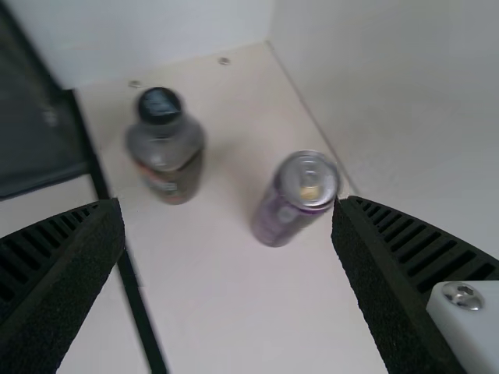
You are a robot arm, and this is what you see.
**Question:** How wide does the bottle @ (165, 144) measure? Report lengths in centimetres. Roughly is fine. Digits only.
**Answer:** 7

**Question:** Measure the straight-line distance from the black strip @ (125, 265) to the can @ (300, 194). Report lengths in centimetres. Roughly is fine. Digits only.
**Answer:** 23

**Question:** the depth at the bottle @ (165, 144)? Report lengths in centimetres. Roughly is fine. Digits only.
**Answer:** 26

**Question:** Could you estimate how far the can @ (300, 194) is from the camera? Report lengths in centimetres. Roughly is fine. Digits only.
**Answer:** 24

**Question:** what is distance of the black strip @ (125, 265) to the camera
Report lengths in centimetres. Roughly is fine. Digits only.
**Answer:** 35

